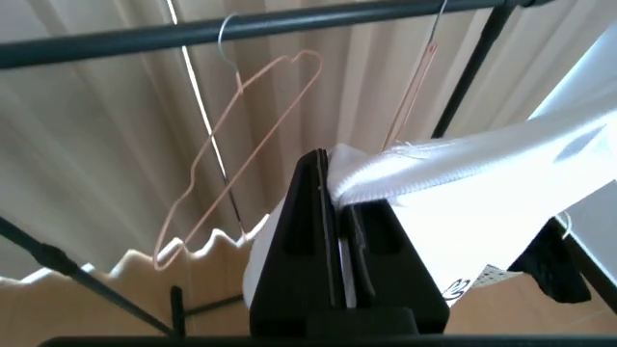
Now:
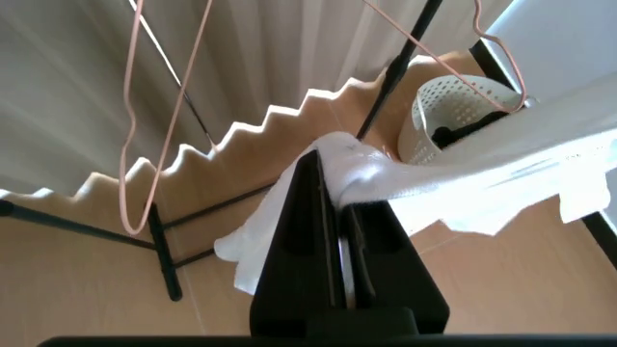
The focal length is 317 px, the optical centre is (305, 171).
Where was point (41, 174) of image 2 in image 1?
[88, 247]
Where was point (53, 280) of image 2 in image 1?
out of view
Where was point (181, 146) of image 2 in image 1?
[214, 230]
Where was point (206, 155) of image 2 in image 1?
[235, 243]
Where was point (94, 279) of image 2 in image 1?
out of view
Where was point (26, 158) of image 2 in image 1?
[80, 231]
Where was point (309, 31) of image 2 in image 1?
[341, 139]
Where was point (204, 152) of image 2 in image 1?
[234, 239]
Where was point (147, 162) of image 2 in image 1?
[180, 243]
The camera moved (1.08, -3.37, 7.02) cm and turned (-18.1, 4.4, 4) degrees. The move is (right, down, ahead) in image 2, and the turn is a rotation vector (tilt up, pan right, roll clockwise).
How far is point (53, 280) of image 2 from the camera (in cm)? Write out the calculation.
In image 1: out of view, so can't triangulate
Estimated depth ~ 117.5 cm
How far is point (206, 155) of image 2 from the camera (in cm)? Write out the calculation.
In image 1: (235, 243)
Lens distortion: small
With the camera's turn undone = (235, 243) rotated by (18.1, -4.4, -4) degrees = (212, 148)
Disparity in y = 148 - 155 = -7 px, too small to triangulate
Estimated depth ~ 137.1 cm
